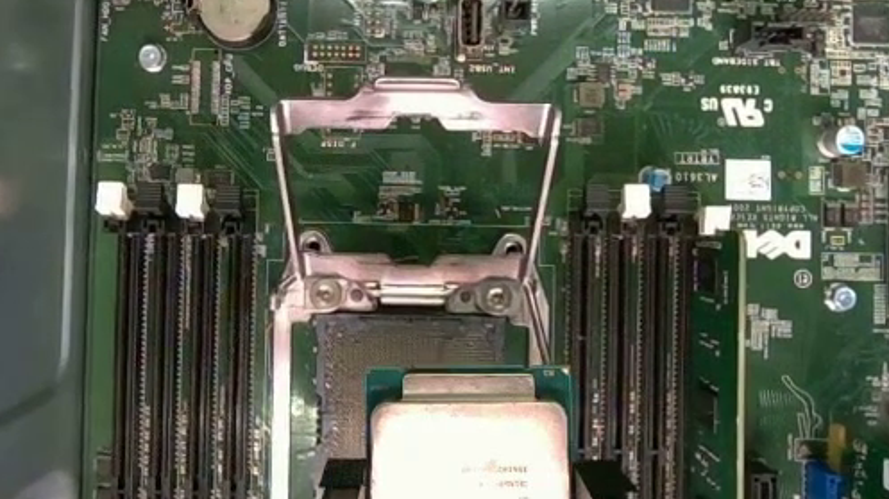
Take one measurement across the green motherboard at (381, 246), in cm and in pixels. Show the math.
Actual size ≈ 22.2 cm
Endpoints: (93, 246), (888, 246)
Size in pixels = 888 − 93 = 795 px
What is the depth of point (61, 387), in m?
0.19
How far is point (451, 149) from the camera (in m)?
0.20
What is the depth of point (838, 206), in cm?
19.7
